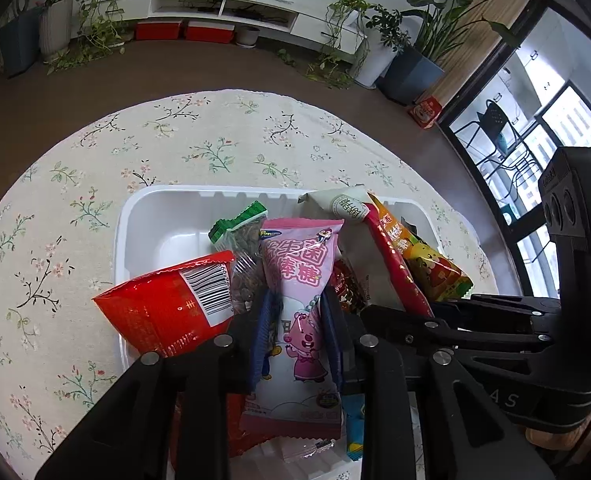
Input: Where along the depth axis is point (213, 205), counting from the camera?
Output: 15.5 centimetres
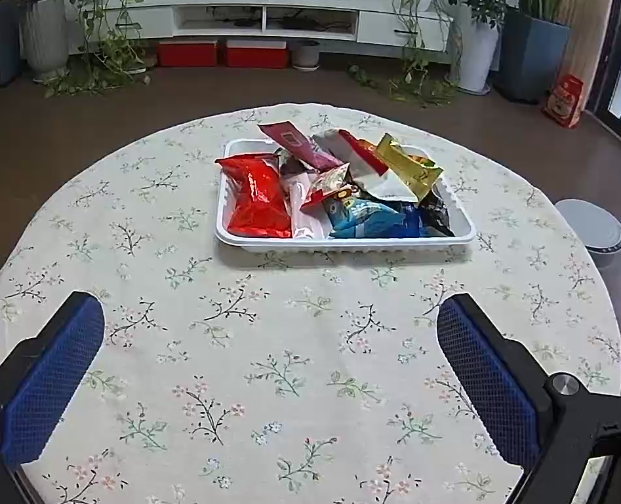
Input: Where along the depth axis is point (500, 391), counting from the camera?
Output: 8.1 centimetres
